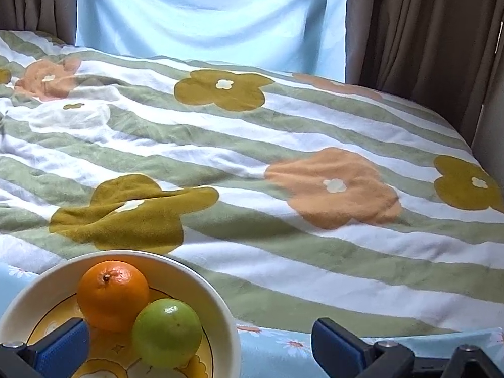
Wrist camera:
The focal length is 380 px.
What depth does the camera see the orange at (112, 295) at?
28.6 cm

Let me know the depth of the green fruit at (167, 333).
26.4 cm

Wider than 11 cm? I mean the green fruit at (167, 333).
No

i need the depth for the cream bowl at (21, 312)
29.8 cm

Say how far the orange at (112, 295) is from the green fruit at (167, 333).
5.4 cm

